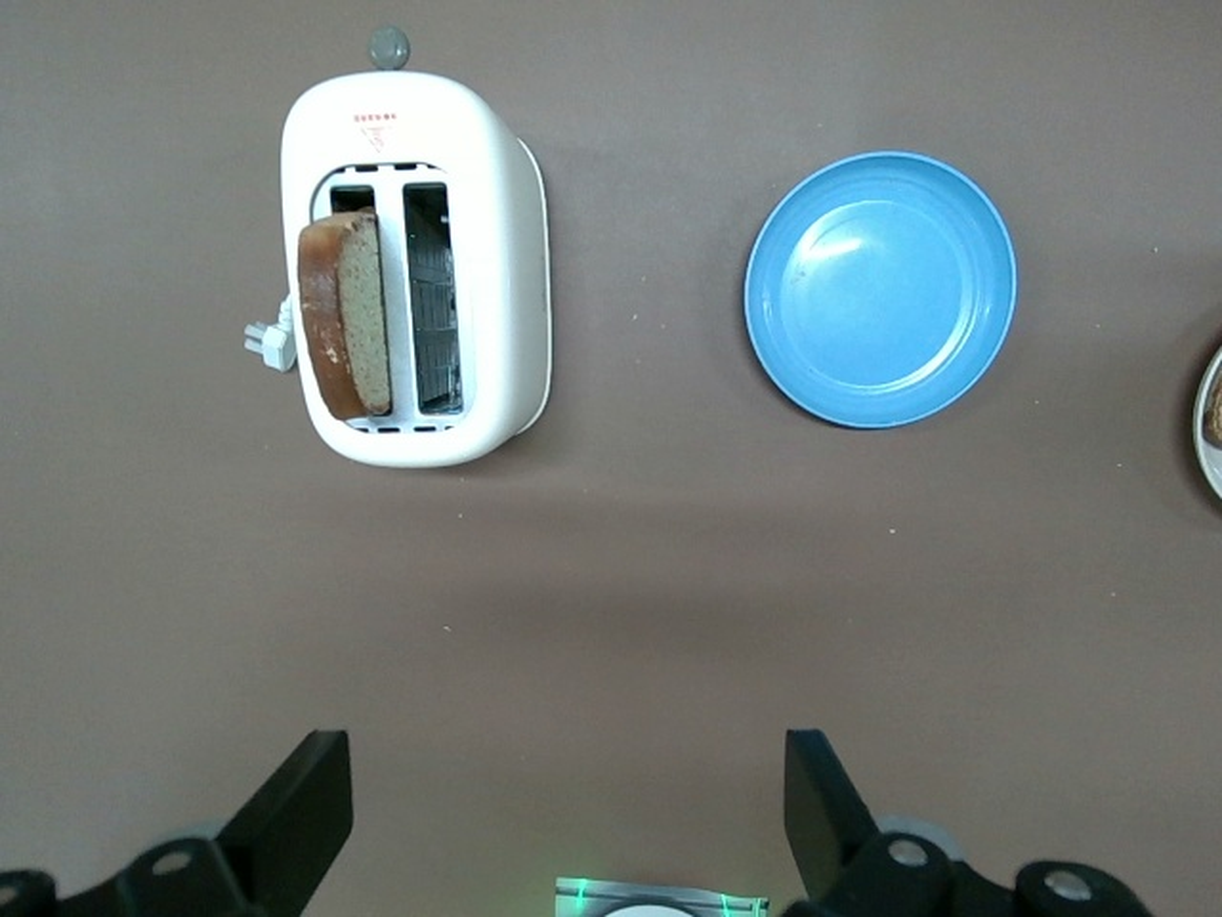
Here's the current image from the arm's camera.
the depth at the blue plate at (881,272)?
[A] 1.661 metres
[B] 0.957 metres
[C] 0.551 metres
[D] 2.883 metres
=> [C]
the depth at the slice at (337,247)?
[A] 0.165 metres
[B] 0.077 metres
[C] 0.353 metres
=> [C]
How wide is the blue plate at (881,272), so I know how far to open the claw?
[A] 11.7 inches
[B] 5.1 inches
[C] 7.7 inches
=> [C]
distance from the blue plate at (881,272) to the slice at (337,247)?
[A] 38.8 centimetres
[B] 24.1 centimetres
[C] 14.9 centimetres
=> [A]
